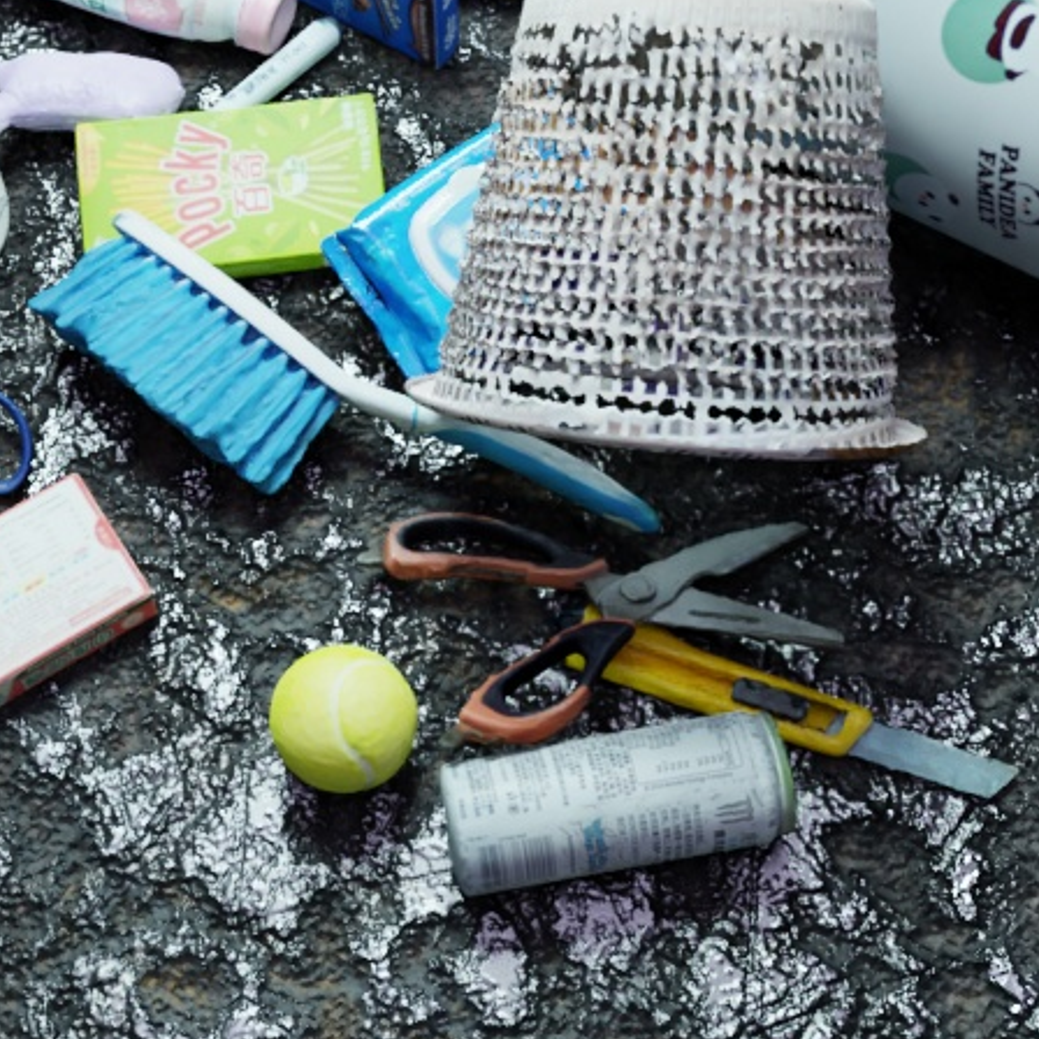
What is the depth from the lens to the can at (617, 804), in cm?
92.1
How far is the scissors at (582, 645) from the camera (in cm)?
97.3
